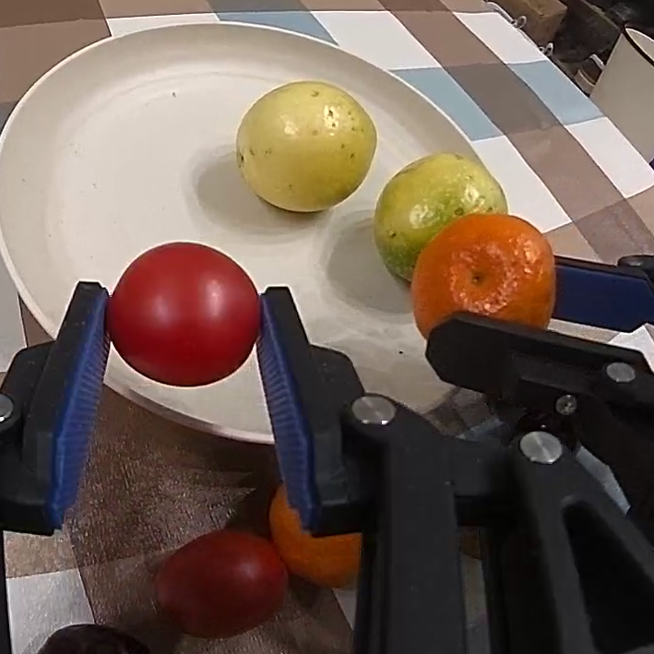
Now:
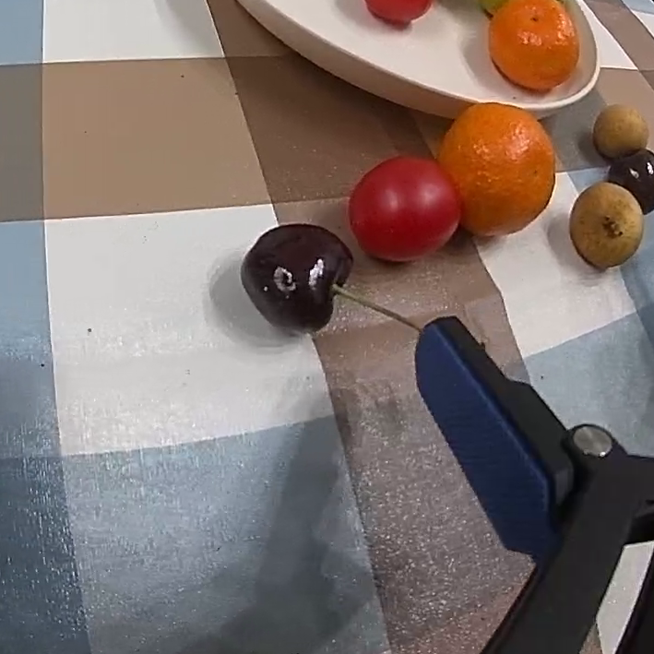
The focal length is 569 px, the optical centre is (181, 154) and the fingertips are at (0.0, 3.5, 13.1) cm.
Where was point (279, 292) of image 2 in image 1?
out of view
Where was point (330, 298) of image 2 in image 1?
out of view
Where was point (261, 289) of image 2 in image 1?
out of view
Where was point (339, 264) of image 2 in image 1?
out of view
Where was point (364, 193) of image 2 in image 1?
[173, 574]
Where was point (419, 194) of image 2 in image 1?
[235, 578]
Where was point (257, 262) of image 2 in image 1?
out of view
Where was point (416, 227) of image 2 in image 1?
[231, 610]
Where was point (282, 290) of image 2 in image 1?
out of view
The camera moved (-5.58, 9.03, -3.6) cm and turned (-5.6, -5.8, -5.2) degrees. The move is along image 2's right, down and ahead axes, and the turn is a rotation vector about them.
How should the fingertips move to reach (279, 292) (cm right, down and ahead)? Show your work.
In image 1: out of view, so can't triangulate
Estimated depth ≈ 14.4 cm
Right of the camera ≈ 2.6 cm
Down from the camera ≈ 3.6 cm
From the fingertips = (right, down, depth) - fingertips = (2.6, 3.6, 14.4) - (0.0, 3.5, 13.1) = (2.6, 0.1, 1.3) cm
Is that point where the fingertips would close? maybe
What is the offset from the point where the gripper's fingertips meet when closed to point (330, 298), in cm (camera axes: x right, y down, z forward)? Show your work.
In image 1: out of view, so can't triangulate
Estimated depth ≈ 14.6 cm
Right of the camera ≈ 4.0 cm
Down from the camera ≈ 3.9 cm
From the fingertips = (right, down, depth) - fingertips = (4.0, 3.9, 14.6) - (0.0, 3.5, 13.1) = (4.0, 0.4, 1.5) cm
Is that point where the fingertips would close? maybe
